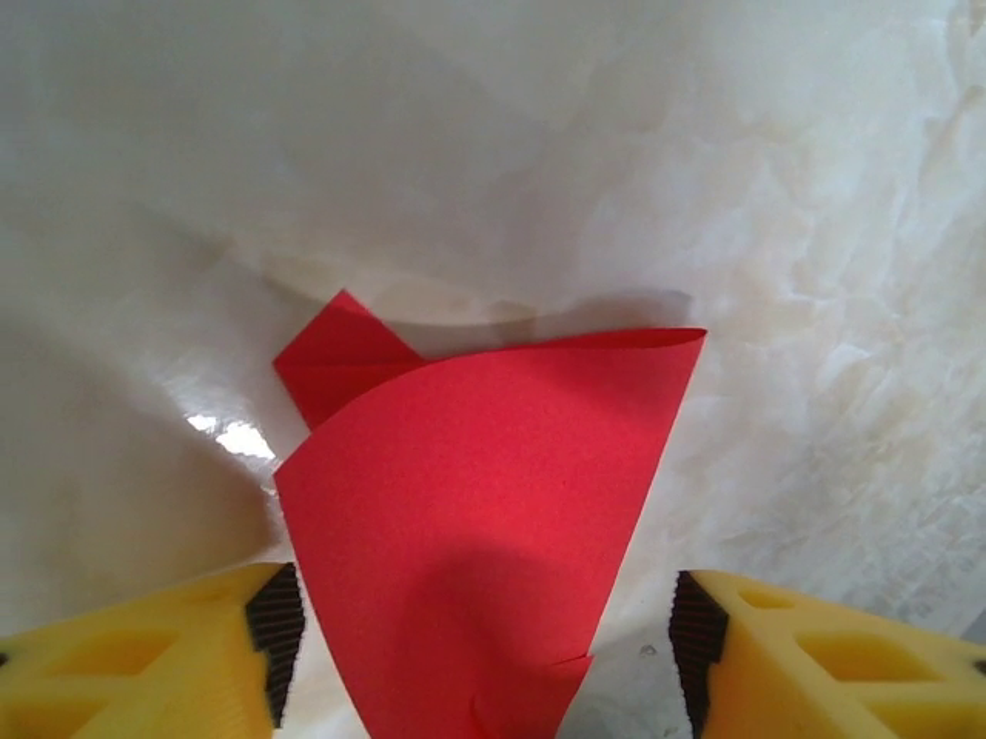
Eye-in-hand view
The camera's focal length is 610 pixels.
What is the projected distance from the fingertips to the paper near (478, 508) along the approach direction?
19mm
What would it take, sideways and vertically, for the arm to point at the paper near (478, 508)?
left 2mm and up 1mm
